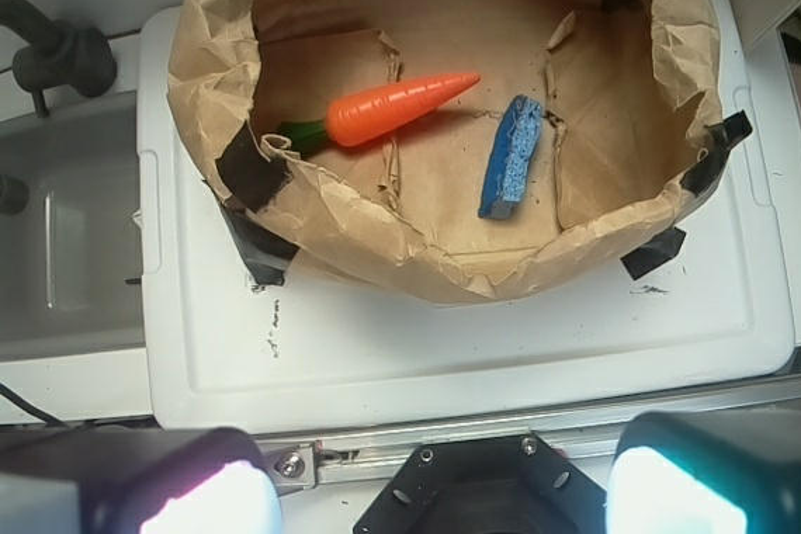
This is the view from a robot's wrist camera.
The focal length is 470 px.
### Okay, the bag versus the carrot: which one's closer to the camera?
the bag

### What's the depth to the sponge? No need to be exact.
11 inches

### The sponge — real length? No need to be exact.
3 inches

